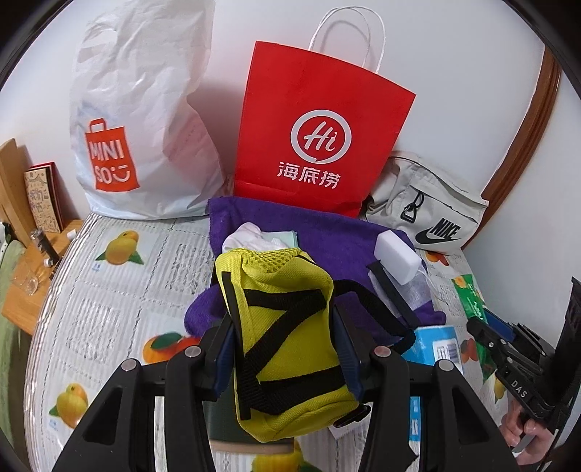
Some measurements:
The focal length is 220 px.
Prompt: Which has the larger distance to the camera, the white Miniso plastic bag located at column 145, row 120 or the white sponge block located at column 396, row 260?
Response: The white sponge block

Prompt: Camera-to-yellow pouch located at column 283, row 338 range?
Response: 10 cm

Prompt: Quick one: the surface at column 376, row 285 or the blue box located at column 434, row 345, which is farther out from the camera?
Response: The surface at column 376, row 285

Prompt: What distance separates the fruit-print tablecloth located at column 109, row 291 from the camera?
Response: 22 cm

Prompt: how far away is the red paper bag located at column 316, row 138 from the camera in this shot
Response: 28 cm

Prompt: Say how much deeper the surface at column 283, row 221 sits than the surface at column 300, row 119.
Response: 9 cm

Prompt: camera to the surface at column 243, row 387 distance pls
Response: 9 cm

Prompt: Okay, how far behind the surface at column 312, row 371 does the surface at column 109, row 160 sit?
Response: 9 cm

